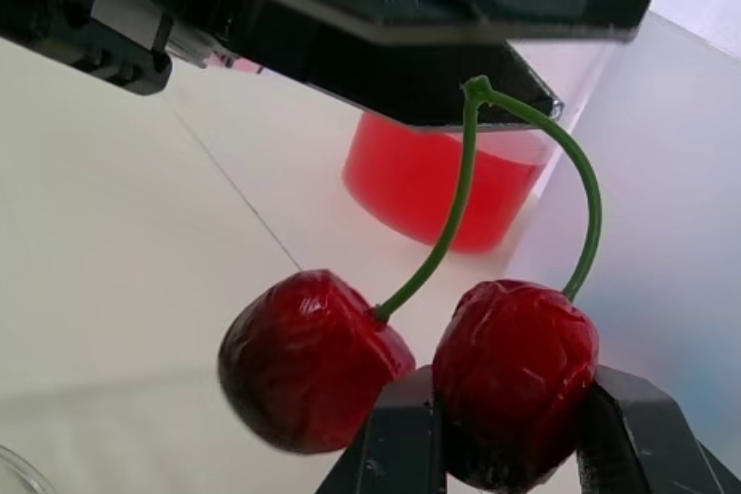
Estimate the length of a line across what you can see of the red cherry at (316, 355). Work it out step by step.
Real size ≈ 2.7 cm
Edge pixels: (247, 425), (368, 304)
Apparent size = √((368 − 247)² + (425 − 304)²) = 171 px
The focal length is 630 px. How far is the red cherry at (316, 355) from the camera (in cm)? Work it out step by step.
Depth = focal length × real size ÷ apparent size = 630 × 2.7 ÷ 171 = 9.9 cm
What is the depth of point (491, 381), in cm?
8.2
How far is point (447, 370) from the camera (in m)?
0.086
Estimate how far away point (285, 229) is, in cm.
44.2
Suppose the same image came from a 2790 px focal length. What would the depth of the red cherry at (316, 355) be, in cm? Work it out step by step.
Depth = focal length × real size ÷ apparent size = 2790 × 2.7 ÷ 171 = 44.1 cm
